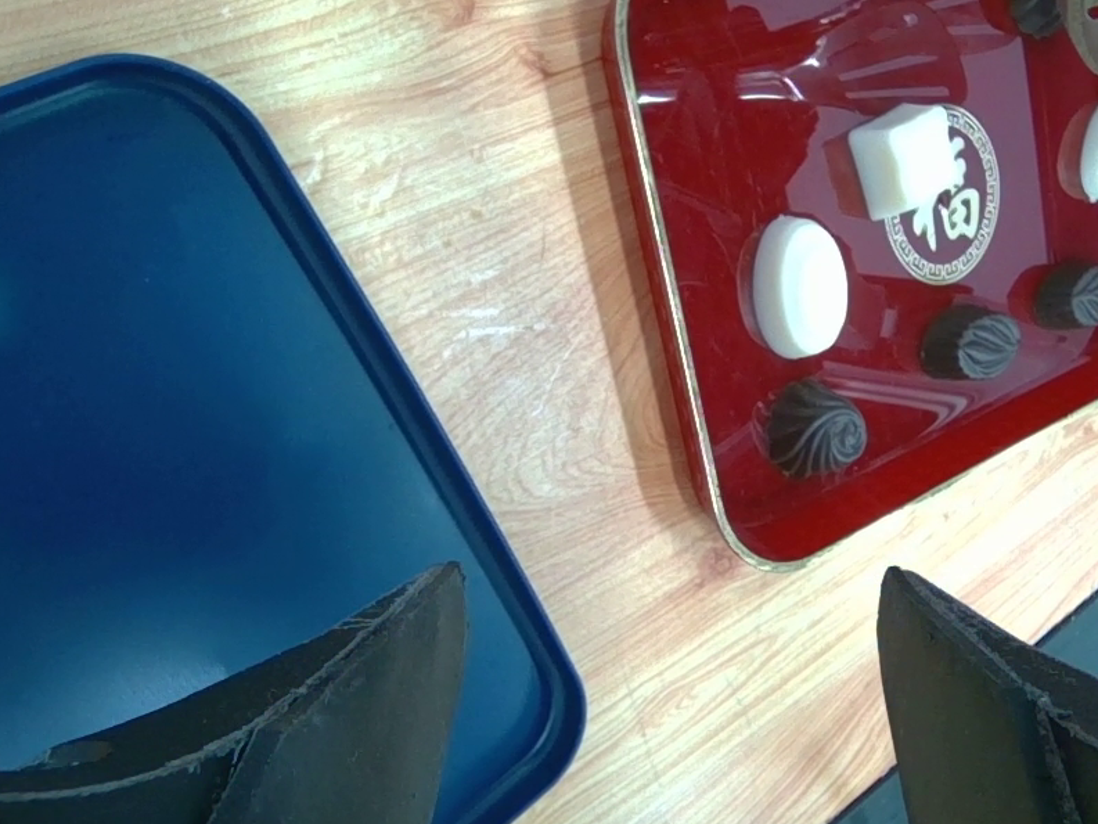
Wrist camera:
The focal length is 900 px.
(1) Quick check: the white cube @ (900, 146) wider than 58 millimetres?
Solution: No
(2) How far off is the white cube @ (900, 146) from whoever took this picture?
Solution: 25.4 centimetres, roughly.
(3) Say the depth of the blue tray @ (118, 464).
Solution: 17.5 centimetres or so.
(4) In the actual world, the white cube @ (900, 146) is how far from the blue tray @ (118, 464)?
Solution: Somewhere around 21.1 centimetres.
